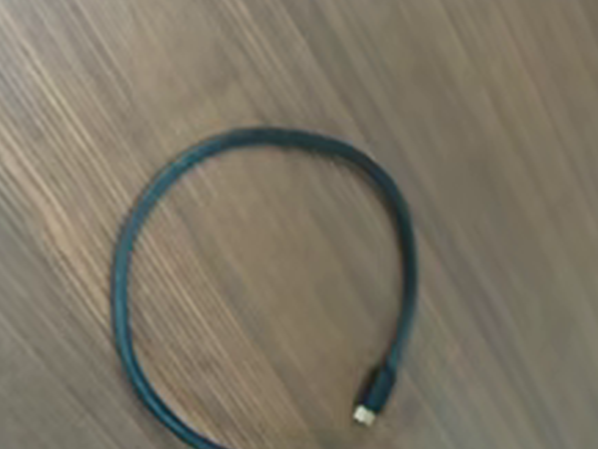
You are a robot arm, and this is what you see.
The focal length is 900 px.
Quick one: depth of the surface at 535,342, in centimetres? Looks like 44.7 cm.
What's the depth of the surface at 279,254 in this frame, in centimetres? 37.1 cm, roughly.
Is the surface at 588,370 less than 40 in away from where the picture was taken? yep
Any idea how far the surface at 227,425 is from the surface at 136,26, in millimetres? About 160 mm.
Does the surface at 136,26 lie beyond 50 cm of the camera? nope
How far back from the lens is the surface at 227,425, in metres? That's 0.363 m.
